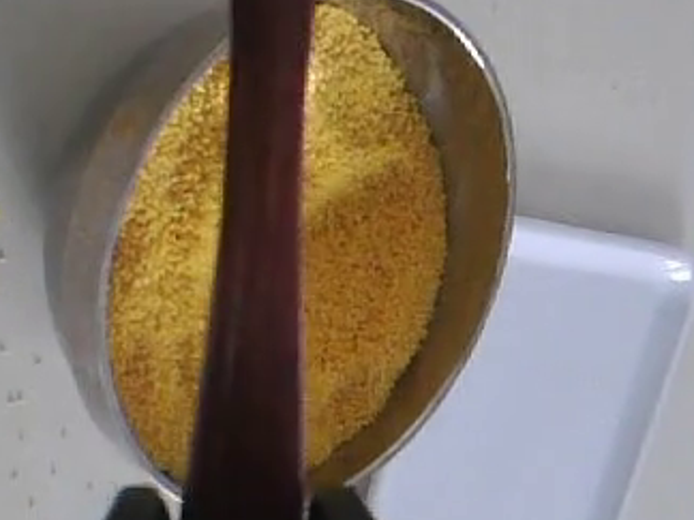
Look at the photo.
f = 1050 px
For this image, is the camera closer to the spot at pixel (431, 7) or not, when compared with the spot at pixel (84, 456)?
Yes.
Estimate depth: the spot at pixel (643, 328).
521 millimetres.
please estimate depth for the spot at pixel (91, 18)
272 millimetres.
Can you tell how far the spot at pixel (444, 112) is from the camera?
304 millimetres.
